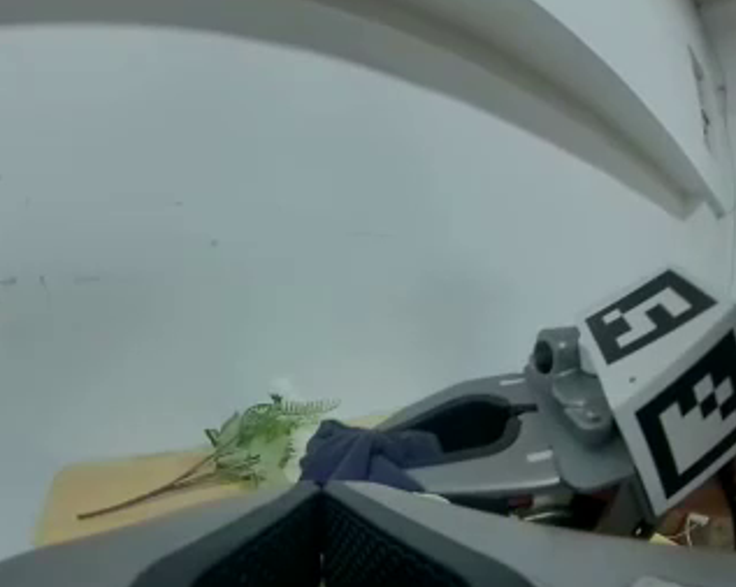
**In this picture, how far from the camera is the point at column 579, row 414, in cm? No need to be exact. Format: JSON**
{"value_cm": 14}

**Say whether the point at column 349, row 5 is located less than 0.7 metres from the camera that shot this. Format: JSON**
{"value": true}

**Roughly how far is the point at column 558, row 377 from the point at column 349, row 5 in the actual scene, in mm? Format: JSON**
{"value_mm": 626}

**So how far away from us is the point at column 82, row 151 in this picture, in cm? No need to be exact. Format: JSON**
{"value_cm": 33}

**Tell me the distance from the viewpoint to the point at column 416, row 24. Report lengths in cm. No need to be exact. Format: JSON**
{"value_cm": 56}

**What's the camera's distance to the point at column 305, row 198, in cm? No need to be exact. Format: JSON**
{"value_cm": 49}

